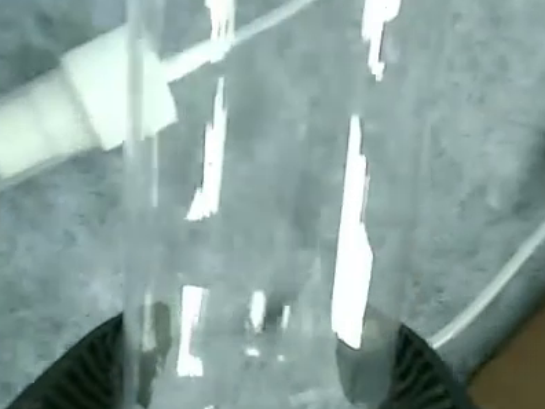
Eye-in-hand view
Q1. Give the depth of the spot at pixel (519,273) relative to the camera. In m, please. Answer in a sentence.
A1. The distance between the lens and the spot at pixel (519,273) is 0.202 m.

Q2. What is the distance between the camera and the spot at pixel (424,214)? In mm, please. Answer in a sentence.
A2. The spot at pixel (424,214) sits 181 mm from the camera.

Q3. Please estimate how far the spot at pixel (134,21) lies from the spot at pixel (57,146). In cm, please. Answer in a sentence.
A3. Between the spot at pixel (134,21) and the spot at pixel (57,146), the distance is 3.4 cm.

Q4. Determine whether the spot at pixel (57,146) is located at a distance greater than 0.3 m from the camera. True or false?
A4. false

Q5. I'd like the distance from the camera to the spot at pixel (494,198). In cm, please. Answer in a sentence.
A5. In this image, the depth of the spot at pixel (494,198) is roughly 19.0 cm.

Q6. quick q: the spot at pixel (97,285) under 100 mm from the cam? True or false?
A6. false

